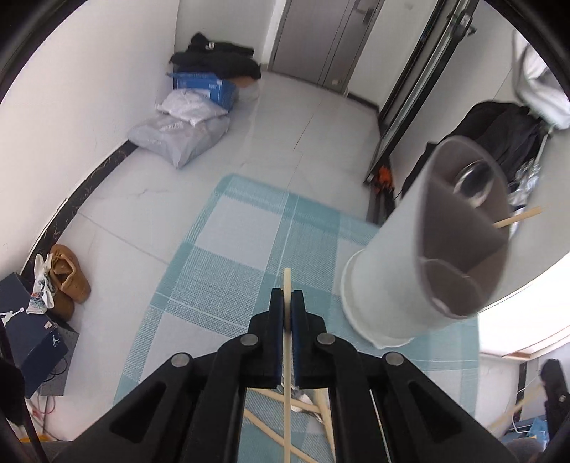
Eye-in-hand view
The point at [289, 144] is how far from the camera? 1.070 m
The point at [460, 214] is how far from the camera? 0.125 m
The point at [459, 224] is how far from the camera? 0.130 m
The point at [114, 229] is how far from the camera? 0.603 m
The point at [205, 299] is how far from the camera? 0.182 m
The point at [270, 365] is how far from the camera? 0.063 m
